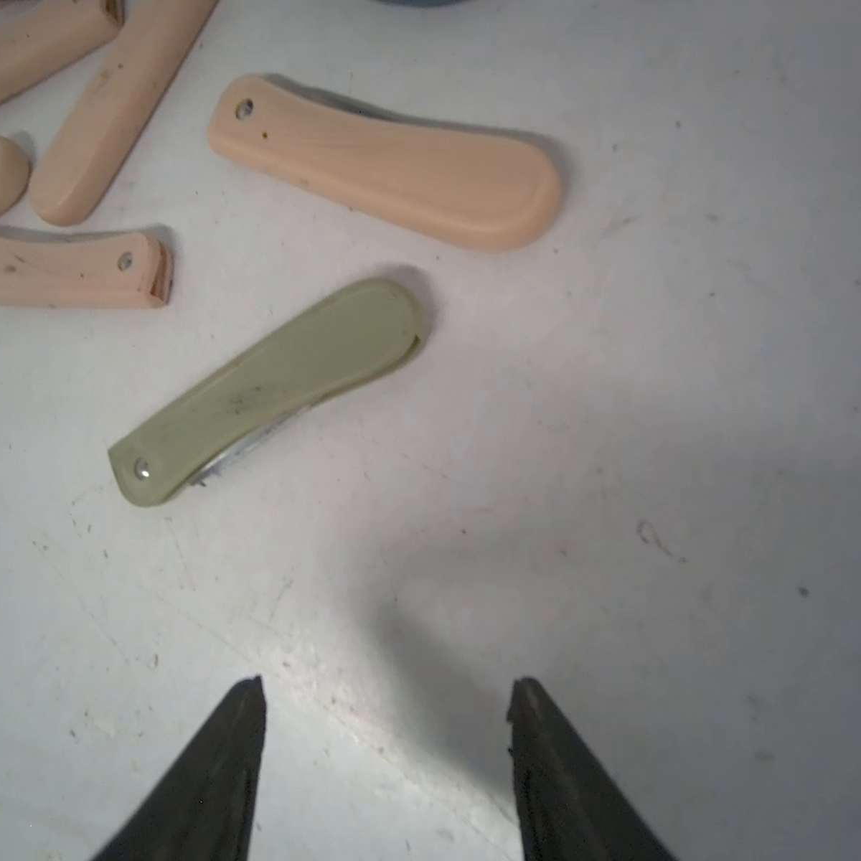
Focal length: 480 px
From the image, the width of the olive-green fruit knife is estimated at 0.022 m.
